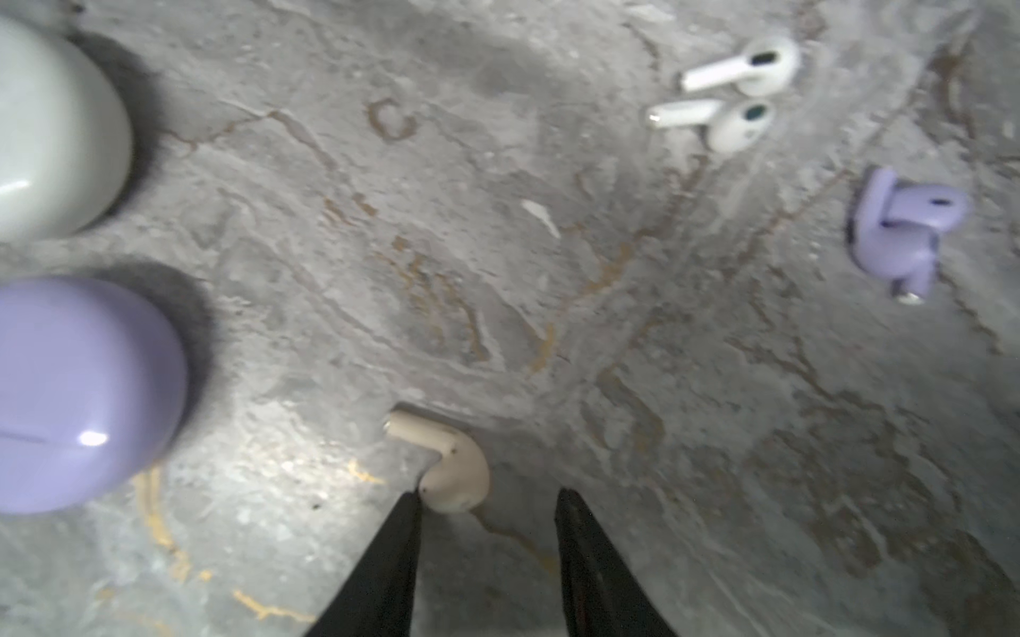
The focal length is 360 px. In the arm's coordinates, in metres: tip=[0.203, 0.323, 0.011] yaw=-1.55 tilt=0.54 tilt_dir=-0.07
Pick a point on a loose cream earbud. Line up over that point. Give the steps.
Loose cream earbud: pixel (447, 473)
Spot straight below the gripper: (486, 503)
Gap right in the picture ≈ -0.011 m
Gap up in the picture ≈ 0.008 m
Picture right, in the arm's axes = (cos(yaw), sin(yaw)) = (cos(-1.55), sin(-1.55)) = (0.021, -1.000)
Picture up, in the arm's axes = (-sin(yaw), cos(yaw)) = (1.000, 0.021)
Move = gap right × picture right + gap up × picture up = -0.011 × (0.021, -1.000) + 0.008 × (1.000, 0.021) = (0.008, 0.011) m
New position = tip + move = (0.203, 0.323) + (0.008, 0.011) = (0.211, 0.334) m
Distance to move = √(0.008² + 0.011²) = 0.014 m
Lined up before the move (within 0.02 m)? 0.014 < 0.02, so yes
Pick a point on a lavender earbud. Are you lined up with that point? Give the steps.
Lavender earbud: pixel (906, 231)
Spot straight below the gripper: (486, 503)
Gap right in the picture ≈ 0.119 m
Gap up in the picture ≈ 0.072 m
Picture right, in the arm's axes = (cos(yaw), sin(yaw)) = (cos(-1.55), sin(-1.55)) = (0.021, -1.000)
Picture up, in the arm's axes = (-sin(yaw), cos(yaw)) = (1.000, 0.021)
Move = gap right × picture right + gap up × picture up = 0.119 × (0.021, -1.000) + 0.072 × (1.000, 0.021) = (0.074, -0.117) m
New position = tip + move = (0.203, 0.323) + (0.074, -0.117) = (0.277, 0.206) m
Distance to move = √(0.074² + (-0.117)²) = 0.138 m
Lined up (within 0.02 m)? 0.138 ≥ 0.02, so no
